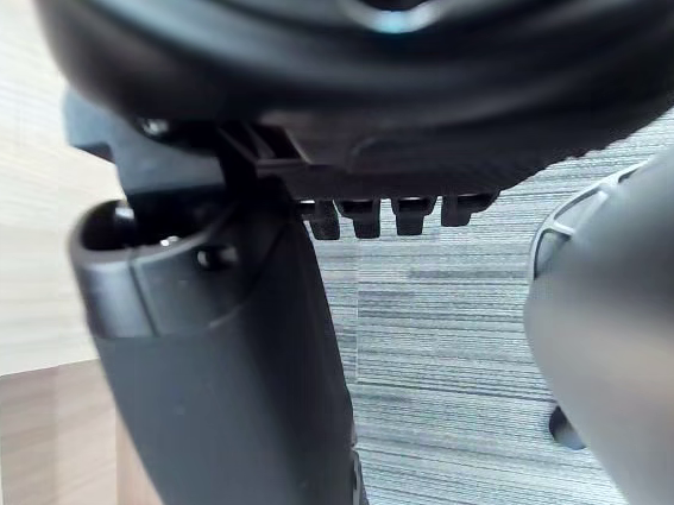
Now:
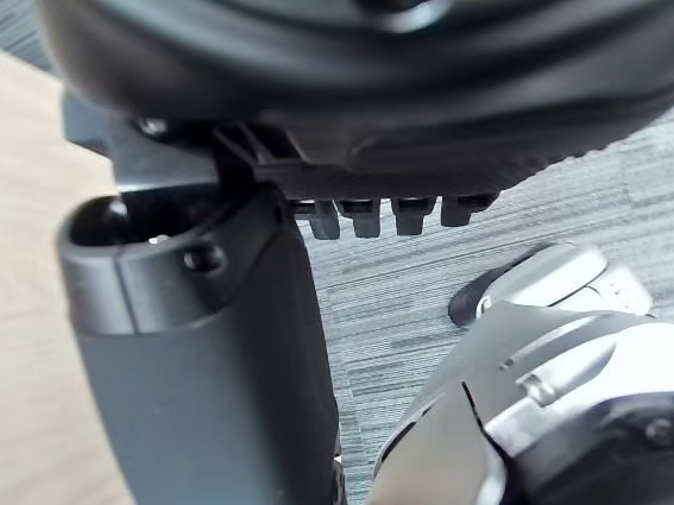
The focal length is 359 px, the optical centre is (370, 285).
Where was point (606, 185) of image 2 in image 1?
[662, 155]
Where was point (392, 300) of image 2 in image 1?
hidden
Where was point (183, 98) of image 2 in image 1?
on the gripper
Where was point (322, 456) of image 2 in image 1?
on the gripper
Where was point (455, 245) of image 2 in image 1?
hidden
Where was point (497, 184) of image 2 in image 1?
on the gripper
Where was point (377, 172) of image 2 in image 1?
on the gripper
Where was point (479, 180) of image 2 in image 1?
on the gripper
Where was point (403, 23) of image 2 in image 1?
moved
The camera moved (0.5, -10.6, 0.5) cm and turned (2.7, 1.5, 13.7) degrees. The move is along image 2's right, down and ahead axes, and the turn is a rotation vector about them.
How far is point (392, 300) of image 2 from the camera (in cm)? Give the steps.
In image 1: hidden, so can't triangulate
Depth by eye: about 60.2 cm
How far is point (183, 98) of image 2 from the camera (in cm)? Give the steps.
In image 1: it moves with the camera, so can't triangulate
Depth by eye: about 4.4 cm
